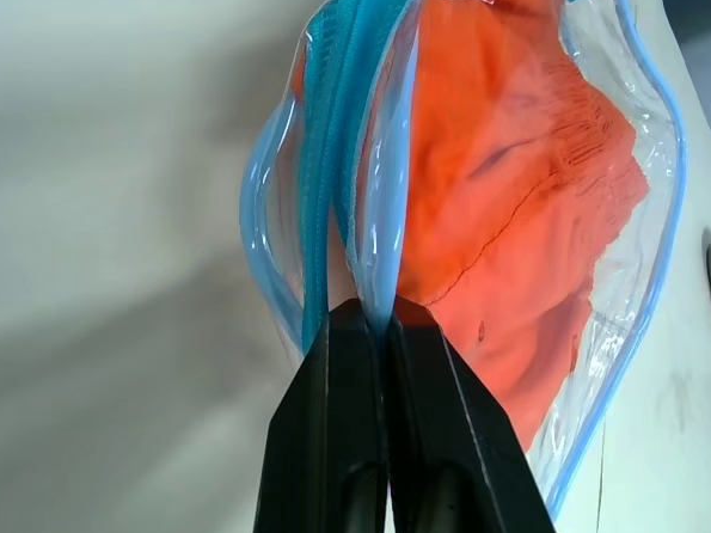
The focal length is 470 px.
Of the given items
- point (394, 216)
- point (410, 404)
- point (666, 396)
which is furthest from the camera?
point (666, 396)

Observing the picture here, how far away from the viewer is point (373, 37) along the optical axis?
0.328 feet

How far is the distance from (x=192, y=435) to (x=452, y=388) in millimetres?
83

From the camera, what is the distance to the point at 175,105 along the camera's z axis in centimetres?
13.7

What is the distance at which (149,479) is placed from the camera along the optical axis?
0.11 meters

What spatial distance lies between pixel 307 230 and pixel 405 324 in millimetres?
31

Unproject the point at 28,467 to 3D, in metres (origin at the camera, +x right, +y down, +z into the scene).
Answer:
(-0.070, 0.043, 0.098)

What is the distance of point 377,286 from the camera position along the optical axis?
3.30 inches

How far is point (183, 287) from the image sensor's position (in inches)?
5.04

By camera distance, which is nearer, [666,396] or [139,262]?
[139,262]

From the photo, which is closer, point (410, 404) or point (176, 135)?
point (410, 404)

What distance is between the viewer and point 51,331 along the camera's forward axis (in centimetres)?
10.6

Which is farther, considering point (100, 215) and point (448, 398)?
point (100, 215)

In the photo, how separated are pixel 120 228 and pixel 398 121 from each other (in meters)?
0.08

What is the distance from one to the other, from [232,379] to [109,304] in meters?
0.04

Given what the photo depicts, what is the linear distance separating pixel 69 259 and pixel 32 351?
0.02 meters

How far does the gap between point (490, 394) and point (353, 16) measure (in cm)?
8.2

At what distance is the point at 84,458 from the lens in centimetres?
10.5

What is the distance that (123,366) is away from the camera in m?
0.12

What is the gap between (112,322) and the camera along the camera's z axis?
11.5 centimetres

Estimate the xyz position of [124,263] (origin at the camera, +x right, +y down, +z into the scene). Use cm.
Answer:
(-5.9, -0.1, 11.9)

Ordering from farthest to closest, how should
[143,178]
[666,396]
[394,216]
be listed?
[666,396]
[143,178]
[394,216]

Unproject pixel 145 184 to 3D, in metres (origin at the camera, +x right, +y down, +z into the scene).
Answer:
(-0.057, -0.022, 0.127)
